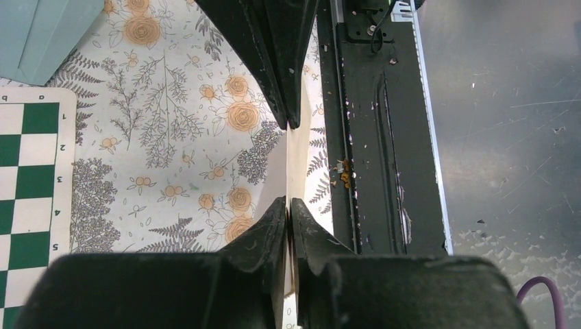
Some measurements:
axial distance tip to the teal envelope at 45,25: 11 inches.
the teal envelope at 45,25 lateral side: Left.
